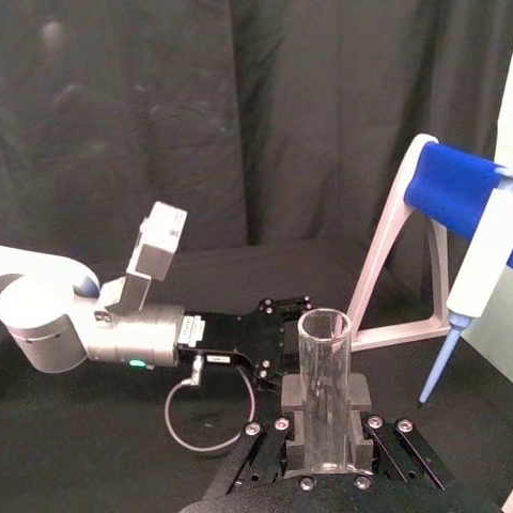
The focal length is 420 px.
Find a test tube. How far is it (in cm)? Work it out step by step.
Pixel: (325, 330)
Opposite edges: (302, 391), (348, 391)
Size in pixels = 348 - 302 = 46 px
Real size ≈ 1.5 cm
Distance from the camera = focal length · real size / size in pixels = 420 · 1.5 / 46 = 13.7 cm
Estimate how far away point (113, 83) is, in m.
0.645
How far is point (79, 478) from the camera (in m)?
0.385
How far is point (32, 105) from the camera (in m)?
0.632
